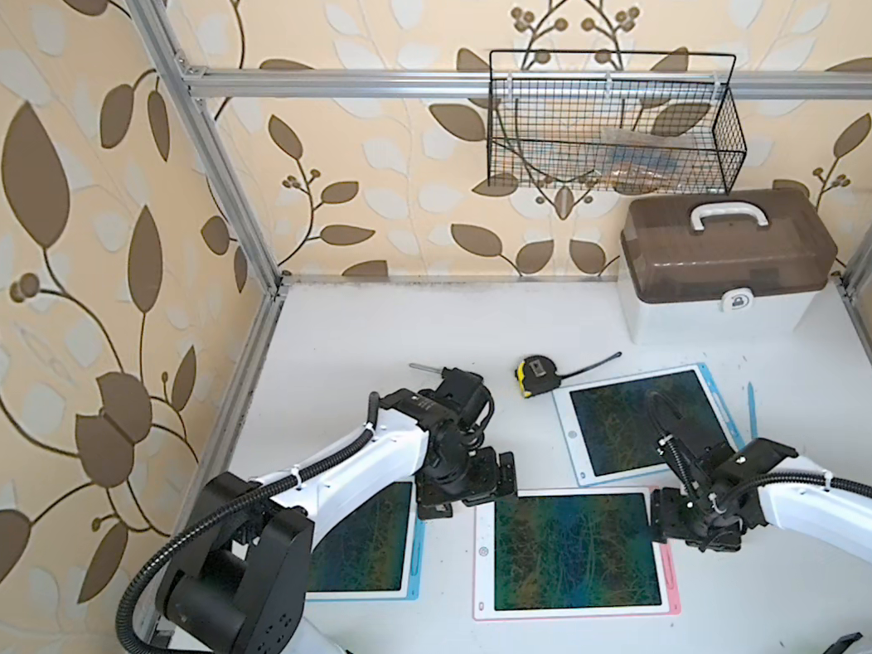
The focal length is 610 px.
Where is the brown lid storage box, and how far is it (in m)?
(696, 275), 1.088 m
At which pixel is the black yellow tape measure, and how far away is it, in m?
(535, 375), 1.047 m
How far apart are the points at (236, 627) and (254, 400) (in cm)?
67.9
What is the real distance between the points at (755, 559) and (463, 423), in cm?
47.8
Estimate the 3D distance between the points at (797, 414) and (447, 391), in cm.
63.7
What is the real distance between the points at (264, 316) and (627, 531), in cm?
83.2
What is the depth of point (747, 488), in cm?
59.9
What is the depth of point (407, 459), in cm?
61.8
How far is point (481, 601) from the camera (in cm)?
84.5
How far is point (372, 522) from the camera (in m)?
0.914
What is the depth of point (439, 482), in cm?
74.8
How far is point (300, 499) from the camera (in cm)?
49.2
